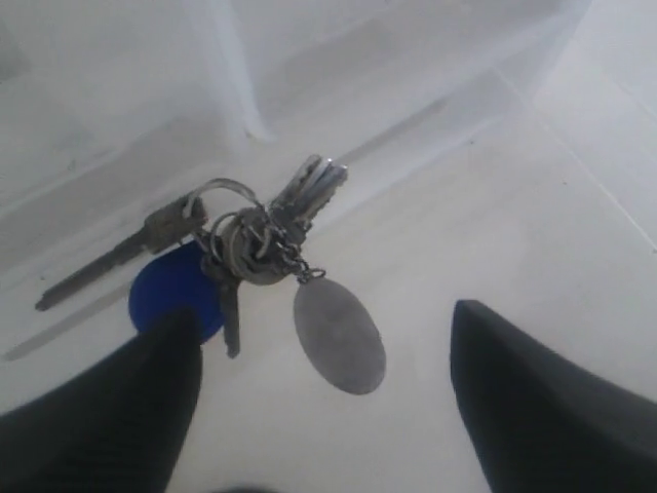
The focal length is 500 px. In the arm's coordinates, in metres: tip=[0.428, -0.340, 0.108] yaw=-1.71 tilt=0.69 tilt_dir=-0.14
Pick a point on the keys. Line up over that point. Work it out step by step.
Keys: pixel (257, 247)
Going straight down, the gripper lands at: (330, 379)
Gap right in the picture ≈ -0.024 m
Gap up in the picture ≈ 0.037 m
Picture right, in the arm's axes = (cos(yaw), sin(yaw)) = (cos(-1.71), sin(-1.71)) = (-0.139, -0.990)
Picture up, in the arm's axes = (-sin(yaw), cos(yaw)) = (0.990, -0.139)
Move = gap right * picture right + gap up * picture up = -0.024 * (-0.139, -0.990) + 0.037 * (0.990, -0.139) = (0.040, 0.019) m
New position = tip + move = (0.428, -0.340) + (0.040, 0.019) = (0.468, -0.321) m
Distance to move = sqrt(0.040^2 + 0.019^2) = 0.044 m
Lined up already (within 0.02 m)? 0.044 >= 0.02, so no
